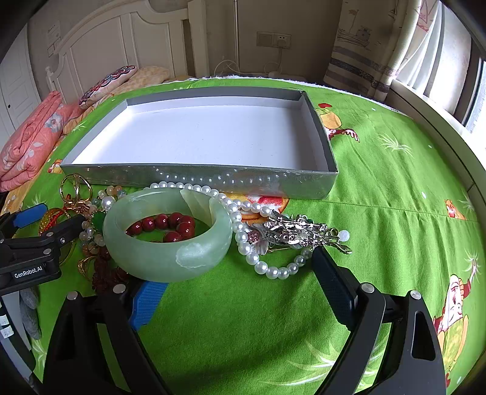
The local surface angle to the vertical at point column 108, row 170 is 1 deg.
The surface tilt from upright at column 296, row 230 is 82 deg.
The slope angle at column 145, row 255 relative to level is 21 deg.
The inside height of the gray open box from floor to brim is 1.2 inches.
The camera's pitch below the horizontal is 52 deg.
